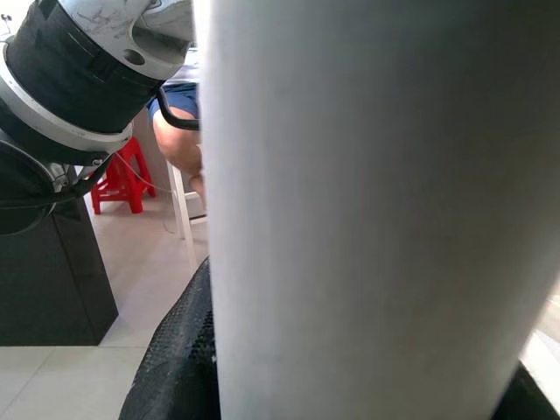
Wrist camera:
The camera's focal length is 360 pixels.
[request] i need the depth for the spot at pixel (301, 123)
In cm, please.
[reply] 4.6
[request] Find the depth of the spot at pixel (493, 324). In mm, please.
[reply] 56
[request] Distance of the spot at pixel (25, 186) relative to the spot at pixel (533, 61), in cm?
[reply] 23.0
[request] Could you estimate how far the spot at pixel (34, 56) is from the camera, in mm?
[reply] 154
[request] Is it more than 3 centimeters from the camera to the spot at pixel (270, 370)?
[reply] Yep.
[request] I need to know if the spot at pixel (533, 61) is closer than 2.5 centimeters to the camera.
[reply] Nope.
